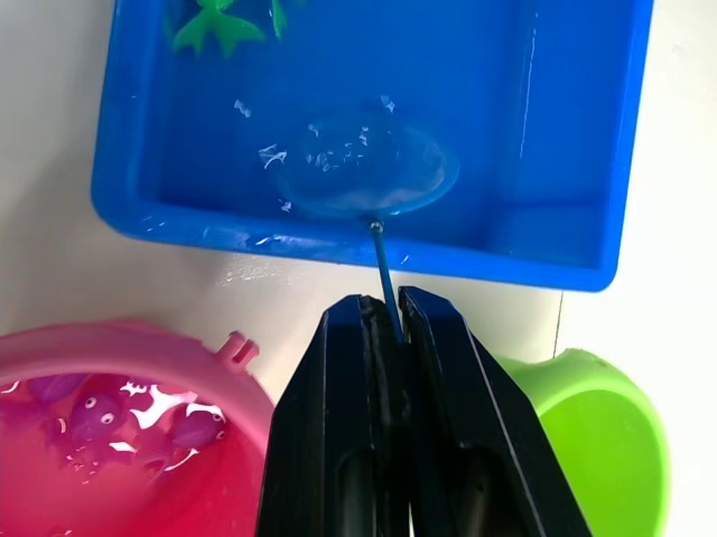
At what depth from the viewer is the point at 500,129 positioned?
243mm

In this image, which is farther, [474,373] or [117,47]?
[117,47]

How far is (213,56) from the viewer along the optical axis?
173 millimetres

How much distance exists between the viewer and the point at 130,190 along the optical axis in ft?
0.398

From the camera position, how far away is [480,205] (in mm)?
243

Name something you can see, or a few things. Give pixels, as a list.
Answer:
- net hoop (368, 168)

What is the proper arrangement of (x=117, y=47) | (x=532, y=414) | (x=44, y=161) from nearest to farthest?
(x=532, y=414)
(x=117, y=47)
(x=44, y=161)

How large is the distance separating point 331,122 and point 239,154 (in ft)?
0.141

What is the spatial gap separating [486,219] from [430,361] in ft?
0.634

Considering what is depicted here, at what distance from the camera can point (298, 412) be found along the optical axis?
2.44 inches

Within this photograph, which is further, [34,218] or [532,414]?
[34,218]

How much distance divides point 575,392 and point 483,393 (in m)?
0.140

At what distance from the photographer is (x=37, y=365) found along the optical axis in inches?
3.92

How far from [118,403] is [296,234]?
0.321ft

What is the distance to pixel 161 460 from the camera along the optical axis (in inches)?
6.92

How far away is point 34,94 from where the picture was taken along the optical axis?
16.6 centimetres

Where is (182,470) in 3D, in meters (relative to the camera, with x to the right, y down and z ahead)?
(-0.072, 0.084, 0.177)

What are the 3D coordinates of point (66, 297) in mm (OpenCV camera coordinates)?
(-116, 13, 173)
